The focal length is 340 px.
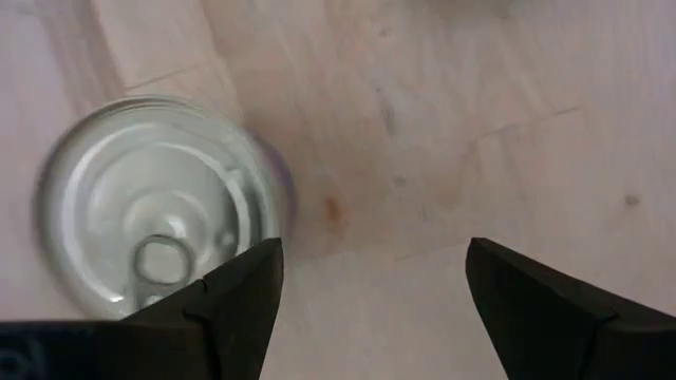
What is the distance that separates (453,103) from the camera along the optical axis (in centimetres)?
14.2

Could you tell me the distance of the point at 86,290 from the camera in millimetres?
157

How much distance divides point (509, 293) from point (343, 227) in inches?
3.13

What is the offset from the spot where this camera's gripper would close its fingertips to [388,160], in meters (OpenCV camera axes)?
(0.010, -0.032, 0.037)

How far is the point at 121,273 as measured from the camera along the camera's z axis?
15.4 centimetres

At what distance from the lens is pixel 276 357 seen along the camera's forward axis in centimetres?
16.0

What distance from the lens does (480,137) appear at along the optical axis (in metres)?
0.14

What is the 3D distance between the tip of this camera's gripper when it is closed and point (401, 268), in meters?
0.05

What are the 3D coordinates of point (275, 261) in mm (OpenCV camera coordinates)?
(-18, 19, 95)

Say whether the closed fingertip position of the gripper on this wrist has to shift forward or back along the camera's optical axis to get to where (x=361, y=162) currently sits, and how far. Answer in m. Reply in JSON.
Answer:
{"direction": "forward", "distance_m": 0.037}

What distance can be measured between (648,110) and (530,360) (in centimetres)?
12.7

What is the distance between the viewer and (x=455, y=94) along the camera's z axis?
0.14 meters

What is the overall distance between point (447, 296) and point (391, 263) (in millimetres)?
29

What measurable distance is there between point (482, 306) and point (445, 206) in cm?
5.9

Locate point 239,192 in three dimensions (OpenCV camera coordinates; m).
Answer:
(-0.043, 0.000, 0.148)

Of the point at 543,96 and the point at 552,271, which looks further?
the point at 543,96

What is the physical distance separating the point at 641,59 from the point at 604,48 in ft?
0.05

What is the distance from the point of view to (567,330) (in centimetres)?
6.4

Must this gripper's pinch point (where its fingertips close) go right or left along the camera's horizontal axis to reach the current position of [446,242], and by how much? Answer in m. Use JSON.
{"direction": "right", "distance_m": 0.036}

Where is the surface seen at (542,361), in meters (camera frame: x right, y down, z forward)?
(0.043, 0.036, 0.071)

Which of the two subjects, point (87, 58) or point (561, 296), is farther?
point (87, 58)

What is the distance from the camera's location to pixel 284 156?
14.8 cm

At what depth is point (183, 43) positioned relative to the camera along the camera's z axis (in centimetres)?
14.4

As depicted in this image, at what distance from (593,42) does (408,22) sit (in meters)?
0.07
